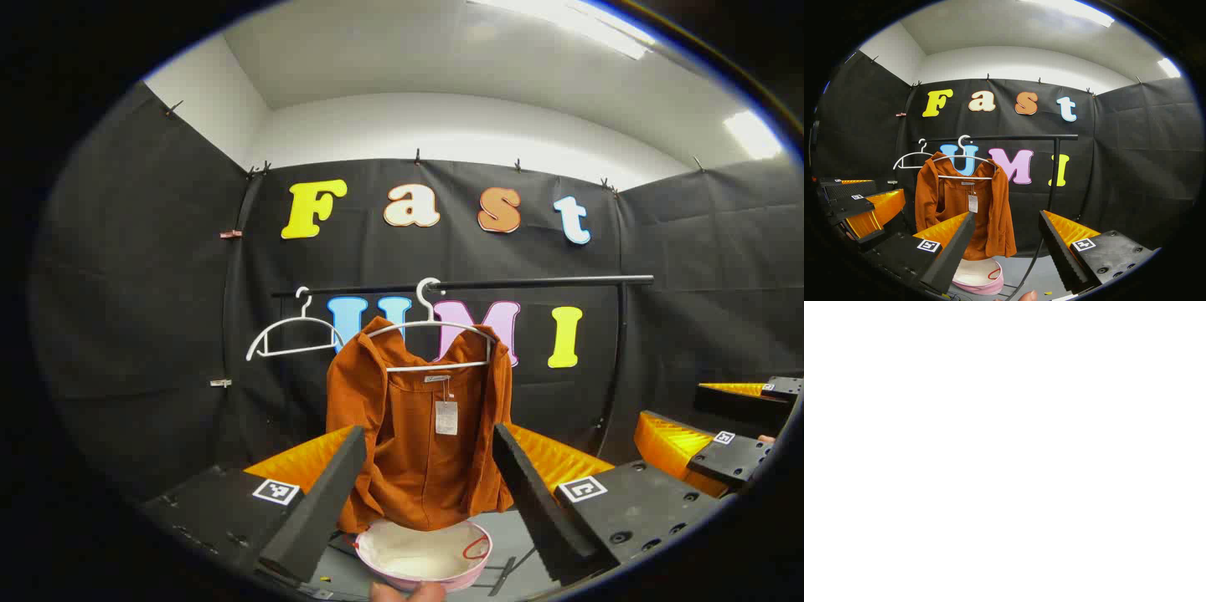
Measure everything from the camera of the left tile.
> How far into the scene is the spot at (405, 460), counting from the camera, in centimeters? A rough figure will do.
53cm
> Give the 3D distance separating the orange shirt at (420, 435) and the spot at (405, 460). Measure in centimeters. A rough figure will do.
9cm
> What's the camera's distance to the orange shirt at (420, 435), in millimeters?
543mm
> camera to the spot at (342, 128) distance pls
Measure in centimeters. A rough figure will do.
125cm
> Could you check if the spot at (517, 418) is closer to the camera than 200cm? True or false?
true
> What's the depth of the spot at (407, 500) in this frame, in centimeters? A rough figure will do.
51cm
